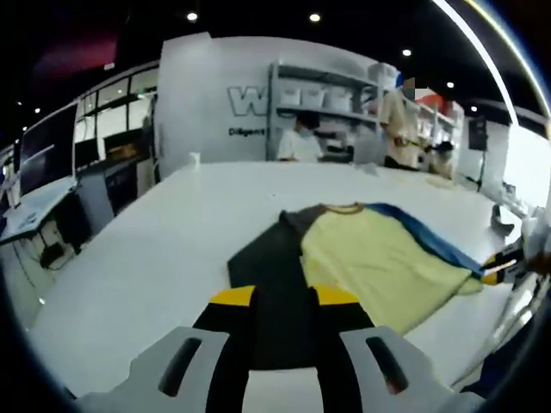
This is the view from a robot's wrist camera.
Prompt: What's the distance from my viewpoint to the spot at [287, 175], in centimetres? Just the number.
Response: 79.9

Prompt: What's the camera's distance to the spot at [254, 191], in centimetres? Just the number.
Response: 59.8

Prompt: nearer the camera? the spot at [225, 155] or the spot at [314, 214]
Response: spot at [314, 214]

Prompt: What's the distance from my viewpoint to the spot at [408, 189], in centimetres? Just the number.
Response: 73.6

